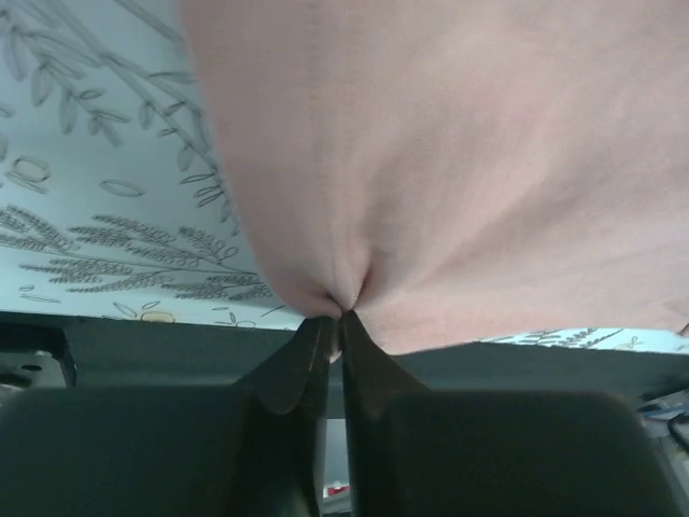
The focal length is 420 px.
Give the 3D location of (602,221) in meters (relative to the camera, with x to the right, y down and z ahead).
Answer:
(0.077, -0.012, 0.120)

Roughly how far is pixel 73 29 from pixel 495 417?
0.246 feet

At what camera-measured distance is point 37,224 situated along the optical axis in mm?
95

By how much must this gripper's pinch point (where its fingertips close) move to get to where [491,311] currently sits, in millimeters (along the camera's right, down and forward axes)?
(60, 1, 11)

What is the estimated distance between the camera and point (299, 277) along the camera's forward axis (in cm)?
12.2

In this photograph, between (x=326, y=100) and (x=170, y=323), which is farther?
(x=170, y=323)

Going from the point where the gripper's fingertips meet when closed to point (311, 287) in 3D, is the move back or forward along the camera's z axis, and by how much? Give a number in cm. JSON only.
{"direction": "back", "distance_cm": 2.3}

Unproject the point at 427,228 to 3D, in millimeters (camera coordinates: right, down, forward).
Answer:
(24, -9, 112)

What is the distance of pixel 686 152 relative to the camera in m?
0.102

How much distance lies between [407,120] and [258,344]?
0.110 m

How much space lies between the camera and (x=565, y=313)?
6.72 inches

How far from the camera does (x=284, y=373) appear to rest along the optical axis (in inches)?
3.40

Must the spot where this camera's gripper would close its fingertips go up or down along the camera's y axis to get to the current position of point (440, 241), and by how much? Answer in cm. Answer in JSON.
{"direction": "up", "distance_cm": 2.4}

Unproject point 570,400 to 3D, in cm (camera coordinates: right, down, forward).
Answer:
(1.9, 1.1, 3.3)

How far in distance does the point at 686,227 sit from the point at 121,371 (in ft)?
0.683

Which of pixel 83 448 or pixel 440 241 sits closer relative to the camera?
pixel 83 448

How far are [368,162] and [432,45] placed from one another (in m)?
0.027

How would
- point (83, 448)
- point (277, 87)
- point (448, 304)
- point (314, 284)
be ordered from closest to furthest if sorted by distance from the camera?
1. point (83, 448)
2. point (277, 87)
3. point (314, 284)
4. point (448, 304)

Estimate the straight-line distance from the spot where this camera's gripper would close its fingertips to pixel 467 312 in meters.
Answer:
0.051

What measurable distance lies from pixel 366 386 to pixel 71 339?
0.118 m

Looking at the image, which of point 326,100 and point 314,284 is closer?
point 326,100

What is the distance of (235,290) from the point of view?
0.424 feet

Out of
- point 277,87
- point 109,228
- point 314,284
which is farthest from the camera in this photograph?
point 314,284

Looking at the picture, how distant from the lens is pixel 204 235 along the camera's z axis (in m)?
0.105

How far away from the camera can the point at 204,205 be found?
0.317 ft

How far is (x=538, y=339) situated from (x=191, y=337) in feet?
0.519

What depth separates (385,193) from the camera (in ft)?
0.329
